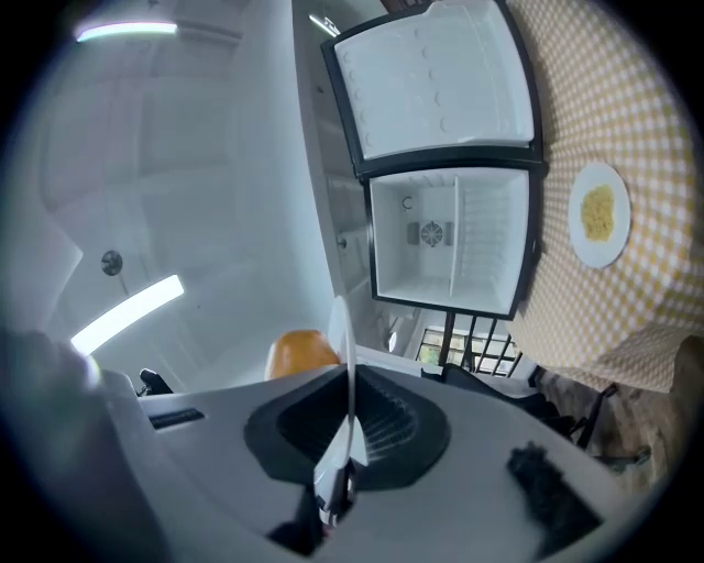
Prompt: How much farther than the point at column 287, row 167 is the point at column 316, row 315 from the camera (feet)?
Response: 2.5

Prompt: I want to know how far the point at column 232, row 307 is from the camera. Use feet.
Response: 7.4

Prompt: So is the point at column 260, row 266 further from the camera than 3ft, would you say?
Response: Yes

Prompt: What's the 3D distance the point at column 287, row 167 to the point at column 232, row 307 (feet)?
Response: 7.0

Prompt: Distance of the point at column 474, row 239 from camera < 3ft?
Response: Yes

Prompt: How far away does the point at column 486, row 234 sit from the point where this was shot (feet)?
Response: 1.6

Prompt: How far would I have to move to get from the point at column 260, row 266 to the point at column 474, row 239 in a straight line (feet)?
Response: 9.2

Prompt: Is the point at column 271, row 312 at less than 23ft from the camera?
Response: Yes

